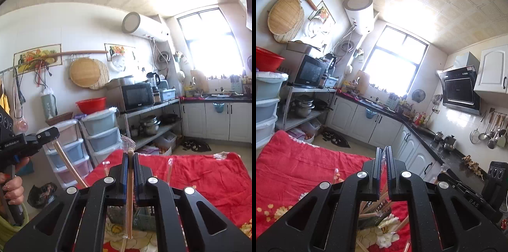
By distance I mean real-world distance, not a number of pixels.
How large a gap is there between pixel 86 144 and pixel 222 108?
1.746 m

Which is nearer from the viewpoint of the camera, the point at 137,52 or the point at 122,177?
the point at 122,177

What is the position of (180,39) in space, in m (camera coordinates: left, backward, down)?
(-1.127, -1.806, -1.833)

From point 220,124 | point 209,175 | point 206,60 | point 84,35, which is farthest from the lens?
point 206,60

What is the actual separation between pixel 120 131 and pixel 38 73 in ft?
3.698

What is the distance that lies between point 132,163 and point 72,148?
895 mm

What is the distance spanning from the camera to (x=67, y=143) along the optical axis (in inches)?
34.25

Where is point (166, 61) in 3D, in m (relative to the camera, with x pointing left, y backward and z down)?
(-0.725, -1.836, -1.183)

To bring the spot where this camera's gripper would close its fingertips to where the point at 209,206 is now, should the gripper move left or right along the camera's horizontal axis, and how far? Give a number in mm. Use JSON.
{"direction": "right", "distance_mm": 44}

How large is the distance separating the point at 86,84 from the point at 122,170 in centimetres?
127.5

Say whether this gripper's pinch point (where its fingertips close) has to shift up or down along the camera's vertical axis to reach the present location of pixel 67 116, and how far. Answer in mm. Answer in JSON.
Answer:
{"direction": "up", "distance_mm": 114}

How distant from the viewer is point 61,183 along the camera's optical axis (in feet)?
2.784

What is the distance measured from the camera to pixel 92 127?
96.4 cm

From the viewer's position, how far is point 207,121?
1.517 m

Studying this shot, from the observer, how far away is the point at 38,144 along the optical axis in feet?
0.544

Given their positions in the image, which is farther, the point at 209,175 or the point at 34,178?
the point at 34,178

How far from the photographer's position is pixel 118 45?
1.458m

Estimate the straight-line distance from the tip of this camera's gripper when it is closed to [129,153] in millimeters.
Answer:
18

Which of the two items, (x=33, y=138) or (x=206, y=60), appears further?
(x=206, y=60)

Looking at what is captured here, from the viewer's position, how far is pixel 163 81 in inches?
69.90

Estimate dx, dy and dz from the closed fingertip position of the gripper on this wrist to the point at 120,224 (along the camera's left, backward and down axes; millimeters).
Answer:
(25, -146, 268)

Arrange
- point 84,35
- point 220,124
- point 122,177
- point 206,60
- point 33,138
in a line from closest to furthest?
1. point 122,177
2. point 33,138
3. point 84,35
4. point 220,124
5. point 206,60

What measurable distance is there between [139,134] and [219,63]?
2.007 metres

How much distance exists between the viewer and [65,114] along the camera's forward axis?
89.1cm

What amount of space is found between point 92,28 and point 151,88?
1183mm

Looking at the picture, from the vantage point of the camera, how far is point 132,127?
5.068 feet

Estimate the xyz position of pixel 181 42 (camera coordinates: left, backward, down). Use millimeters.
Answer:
(-1140, -1819, -1763)
